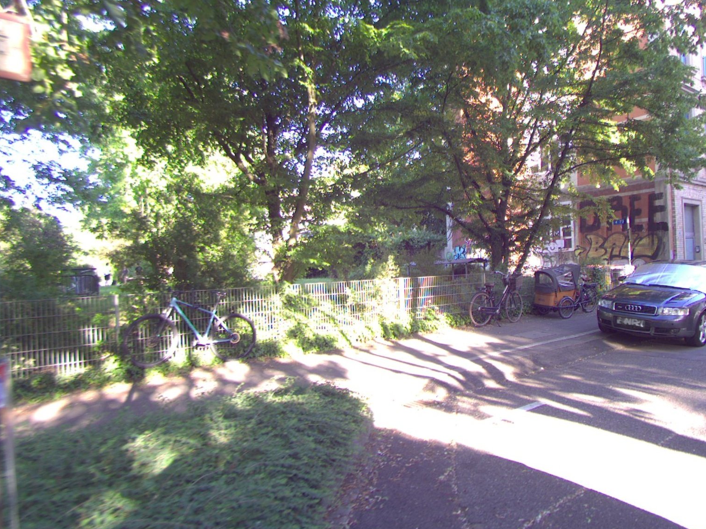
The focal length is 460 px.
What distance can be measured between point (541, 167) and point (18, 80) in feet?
58.3

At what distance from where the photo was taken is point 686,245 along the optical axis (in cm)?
1626

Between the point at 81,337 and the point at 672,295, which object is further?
the point at 672,295

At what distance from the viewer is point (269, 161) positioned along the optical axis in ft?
34.9

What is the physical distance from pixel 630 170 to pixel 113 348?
15574 millimetres

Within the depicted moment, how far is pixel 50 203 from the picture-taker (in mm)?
15185

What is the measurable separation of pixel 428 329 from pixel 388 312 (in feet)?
2.94

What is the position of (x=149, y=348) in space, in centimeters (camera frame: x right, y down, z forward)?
(-323, 129, 760)

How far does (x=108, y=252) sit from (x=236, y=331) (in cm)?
256

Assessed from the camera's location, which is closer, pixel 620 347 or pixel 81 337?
pixel 81 337

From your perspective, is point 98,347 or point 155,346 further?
point 155,346

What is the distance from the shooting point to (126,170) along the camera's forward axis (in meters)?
26.1

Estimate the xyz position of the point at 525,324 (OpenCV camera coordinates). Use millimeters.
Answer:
(3819, 1271, 9970)

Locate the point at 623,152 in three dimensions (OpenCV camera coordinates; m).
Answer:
(7.98, -3.18, 13.07)

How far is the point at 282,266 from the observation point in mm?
10726

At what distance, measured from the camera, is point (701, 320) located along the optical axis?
7.44 m

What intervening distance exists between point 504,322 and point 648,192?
10.6 m

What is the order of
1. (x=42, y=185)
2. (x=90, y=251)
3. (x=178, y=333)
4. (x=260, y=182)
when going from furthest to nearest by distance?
(x=42, y=185) > (x=260, y=182) > (x=90, y=251) > (x=178, y=333)

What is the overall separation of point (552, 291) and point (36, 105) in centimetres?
1043

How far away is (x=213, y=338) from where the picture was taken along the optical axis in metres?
7.10

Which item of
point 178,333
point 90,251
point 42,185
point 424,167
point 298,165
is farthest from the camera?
point 42,185

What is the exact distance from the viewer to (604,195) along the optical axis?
1796 cm

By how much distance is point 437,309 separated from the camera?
430 inches
